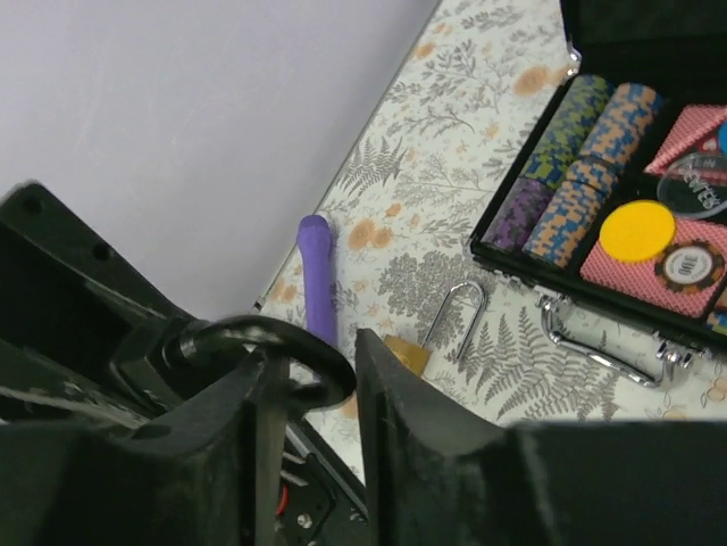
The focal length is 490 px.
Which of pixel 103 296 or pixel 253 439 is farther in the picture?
pixel 103 296

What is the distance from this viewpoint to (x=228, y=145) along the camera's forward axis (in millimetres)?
728

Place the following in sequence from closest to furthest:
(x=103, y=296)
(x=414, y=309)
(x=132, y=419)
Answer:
(x=132, y=419), (x=103, y=296), (x=414, y=309)

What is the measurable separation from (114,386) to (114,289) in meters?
0.040

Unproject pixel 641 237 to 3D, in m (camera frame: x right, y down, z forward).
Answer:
(0.206, -0.027, 0.381)

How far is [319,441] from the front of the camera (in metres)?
0.547

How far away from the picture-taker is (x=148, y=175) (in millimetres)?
674

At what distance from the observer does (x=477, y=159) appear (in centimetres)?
56.7

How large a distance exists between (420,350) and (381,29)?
22.73 inches

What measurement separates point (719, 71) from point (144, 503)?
0.484 meters

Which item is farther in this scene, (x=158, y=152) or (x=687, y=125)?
(x=158, y=152)

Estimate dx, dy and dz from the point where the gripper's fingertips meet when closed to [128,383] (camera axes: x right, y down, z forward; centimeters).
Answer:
(-7.2, 2.0, 2.3)

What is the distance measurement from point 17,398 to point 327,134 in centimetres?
70.5

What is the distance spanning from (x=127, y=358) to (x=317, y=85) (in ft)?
2.286

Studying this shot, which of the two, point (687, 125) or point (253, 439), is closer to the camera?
point (253, 439)

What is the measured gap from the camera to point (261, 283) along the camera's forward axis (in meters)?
0.836

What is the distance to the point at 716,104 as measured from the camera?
39.9 centimetres

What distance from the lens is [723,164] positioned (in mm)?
370

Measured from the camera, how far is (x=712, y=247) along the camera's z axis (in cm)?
35.0

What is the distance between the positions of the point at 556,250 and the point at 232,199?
0.513 m

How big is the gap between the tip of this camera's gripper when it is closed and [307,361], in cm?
2.5

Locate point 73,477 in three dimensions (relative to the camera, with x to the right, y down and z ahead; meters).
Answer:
(-0.021, 0.015, 0.034)

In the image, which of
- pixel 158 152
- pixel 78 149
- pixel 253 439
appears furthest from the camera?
pixel 158 152

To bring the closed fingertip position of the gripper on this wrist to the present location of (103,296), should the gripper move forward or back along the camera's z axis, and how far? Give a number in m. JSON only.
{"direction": "forward", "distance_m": 0.043}

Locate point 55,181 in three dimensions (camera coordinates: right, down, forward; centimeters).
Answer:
(-40.3, -12.0, 60.9)

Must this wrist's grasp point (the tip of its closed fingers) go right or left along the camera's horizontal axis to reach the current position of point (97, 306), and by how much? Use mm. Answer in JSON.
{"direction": "left", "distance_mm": 99}

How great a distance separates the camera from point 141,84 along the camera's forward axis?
0.633 m
